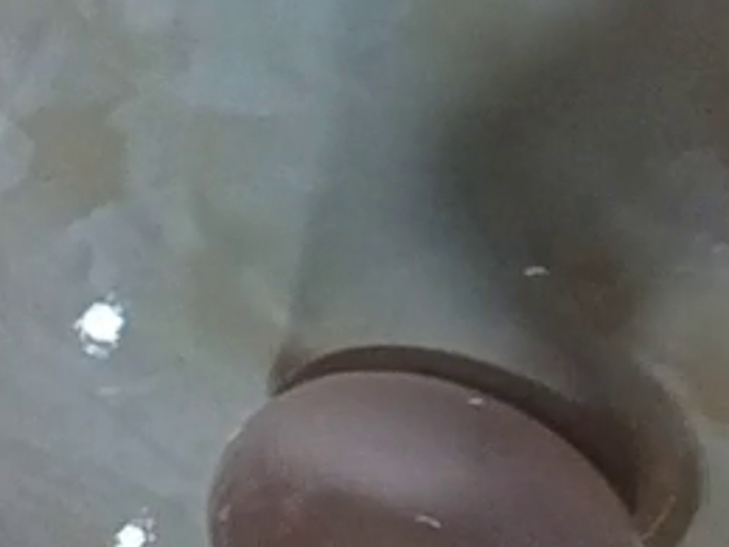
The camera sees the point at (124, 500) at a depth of 0.14 m.
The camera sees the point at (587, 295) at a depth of 0.08 m.
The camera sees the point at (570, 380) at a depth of 0.09 m.
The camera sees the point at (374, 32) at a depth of 0.08 m.
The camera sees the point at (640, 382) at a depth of 0.09 m.
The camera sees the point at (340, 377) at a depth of 0.10 m.
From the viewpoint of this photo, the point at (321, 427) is 0.10 m away.
